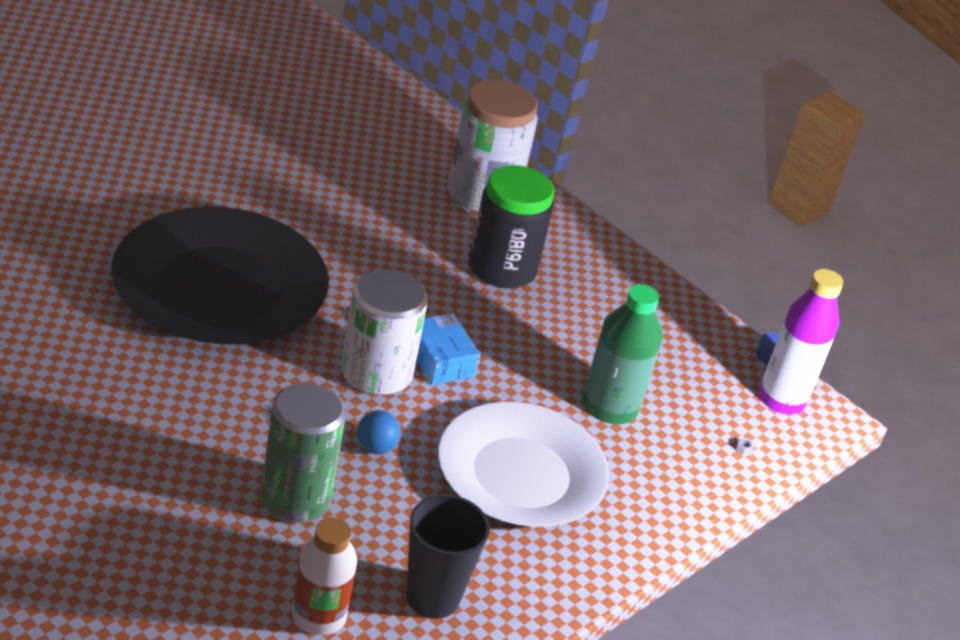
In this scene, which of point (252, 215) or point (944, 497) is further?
point (944, 497)

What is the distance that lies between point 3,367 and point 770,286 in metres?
2.12

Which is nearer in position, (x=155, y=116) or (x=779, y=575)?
(x=155, y=116)

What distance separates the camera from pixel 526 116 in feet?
6.33

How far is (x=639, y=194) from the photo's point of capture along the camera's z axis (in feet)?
12.11

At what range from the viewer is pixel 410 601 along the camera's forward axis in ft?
5.04

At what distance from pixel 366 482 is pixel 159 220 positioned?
0.41 m

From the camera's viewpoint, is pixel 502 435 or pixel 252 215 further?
pixel 252 215

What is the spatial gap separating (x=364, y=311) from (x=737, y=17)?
2.89m

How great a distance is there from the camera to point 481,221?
186.9 centimetres

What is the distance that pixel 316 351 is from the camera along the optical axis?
1776 millimetres

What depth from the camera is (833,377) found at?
131.25 inches

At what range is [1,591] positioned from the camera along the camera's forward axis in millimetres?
1476

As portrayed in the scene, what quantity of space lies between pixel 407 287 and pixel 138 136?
47.8cm

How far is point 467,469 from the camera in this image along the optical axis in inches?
65.84

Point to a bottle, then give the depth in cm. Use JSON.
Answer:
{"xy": [624, 358], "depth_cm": 171.2}

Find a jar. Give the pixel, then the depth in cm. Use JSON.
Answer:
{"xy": [511, 226], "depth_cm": 184.5}

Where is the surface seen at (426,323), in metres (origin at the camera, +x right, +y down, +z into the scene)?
(-0.055, 0.004, 1.789)

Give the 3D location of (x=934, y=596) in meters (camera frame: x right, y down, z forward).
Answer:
(0.772, 0.470, 2.934)
